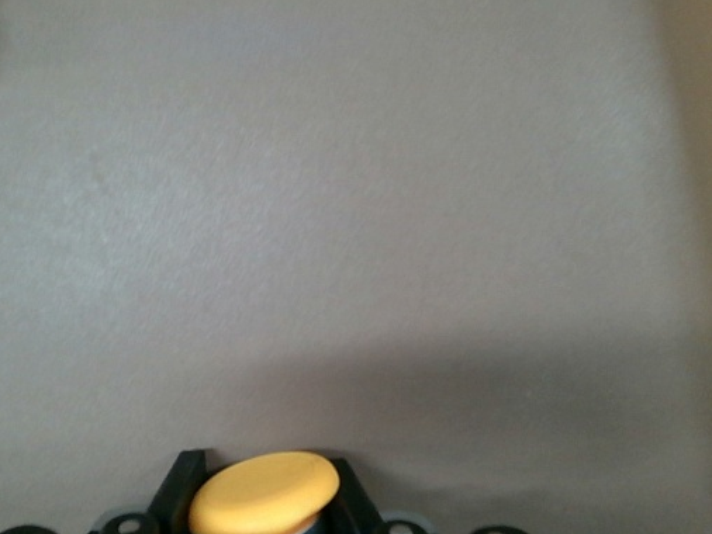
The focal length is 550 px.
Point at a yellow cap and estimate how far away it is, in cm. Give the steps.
Position in the image: (263, 498)
Opposite edges: (190, 524), (338, 475)
Span in pixels = √((338 - 190)² + (524 - 475)²) = 156 px
Actual span ≈ 3.8 cm
Depth = focal length × actual span / span in pixels = 550 × 3.8 / 156 = 13.4 cm
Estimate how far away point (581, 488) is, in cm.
15.0
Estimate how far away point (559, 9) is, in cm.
15.3
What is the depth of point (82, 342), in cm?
16.0
